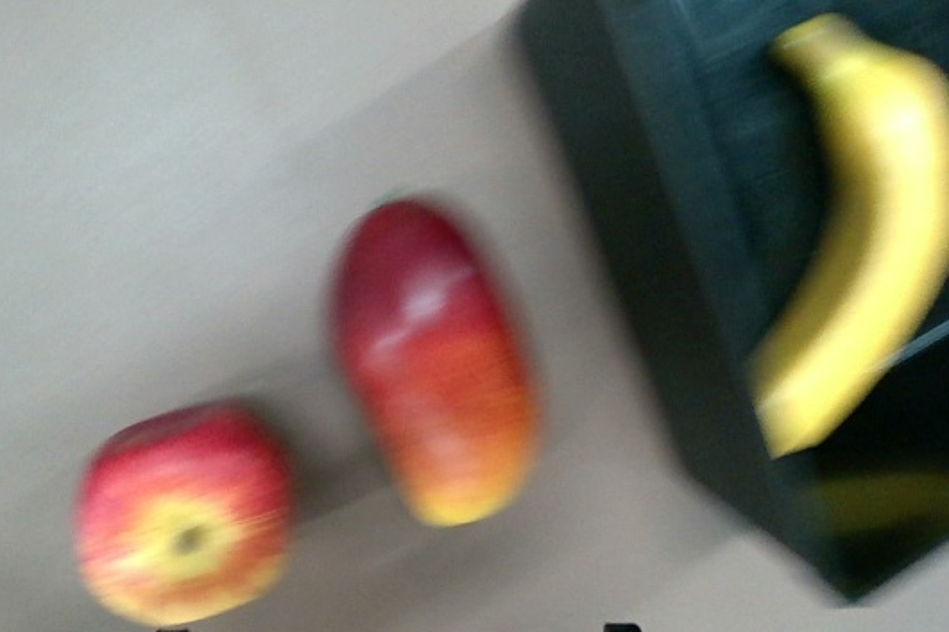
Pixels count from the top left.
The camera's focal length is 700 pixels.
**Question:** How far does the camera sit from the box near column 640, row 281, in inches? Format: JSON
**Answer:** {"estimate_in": 10.3}

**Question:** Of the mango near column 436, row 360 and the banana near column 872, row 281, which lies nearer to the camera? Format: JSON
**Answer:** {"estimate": "mango"}

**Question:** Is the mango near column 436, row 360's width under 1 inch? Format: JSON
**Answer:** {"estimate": false}

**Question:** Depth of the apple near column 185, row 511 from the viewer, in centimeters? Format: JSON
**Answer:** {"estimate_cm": 20.8}

